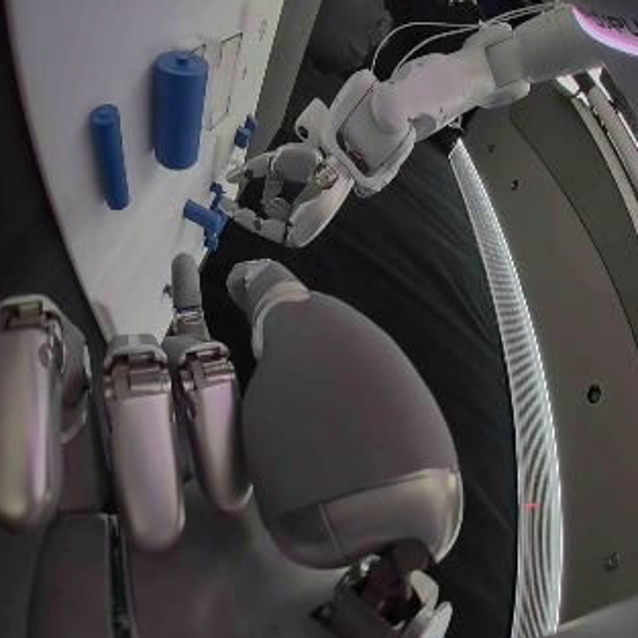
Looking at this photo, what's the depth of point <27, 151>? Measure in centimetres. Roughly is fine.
Approx. 6 centimetres
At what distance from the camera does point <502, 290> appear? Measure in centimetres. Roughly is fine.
Approx. 184 centimetres
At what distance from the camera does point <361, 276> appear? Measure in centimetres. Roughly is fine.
Approx. 123 centimetres
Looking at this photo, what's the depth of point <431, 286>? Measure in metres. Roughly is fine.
Approx. 1.46 metres
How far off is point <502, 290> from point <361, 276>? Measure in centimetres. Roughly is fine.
Approx. 132 centimetres
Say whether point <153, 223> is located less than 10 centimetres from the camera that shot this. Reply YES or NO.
NO
